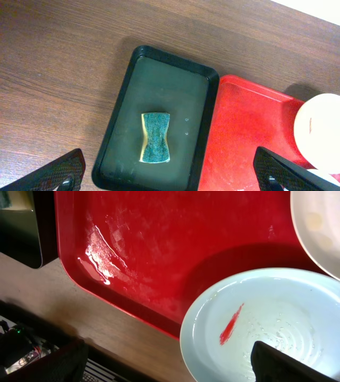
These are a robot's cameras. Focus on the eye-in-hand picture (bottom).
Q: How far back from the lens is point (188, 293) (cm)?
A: It's 21.4 cm away.
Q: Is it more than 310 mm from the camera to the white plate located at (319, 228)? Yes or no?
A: No
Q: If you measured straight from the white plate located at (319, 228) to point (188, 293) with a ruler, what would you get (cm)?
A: About 13.5 cm, straight-line.
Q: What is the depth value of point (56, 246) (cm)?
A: 23.2 cm, roughly.
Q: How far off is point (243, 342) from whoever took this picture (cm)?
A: 20.6 cm or so.
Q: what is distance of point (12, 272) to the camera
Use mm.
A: I'd estimate 339 mm.
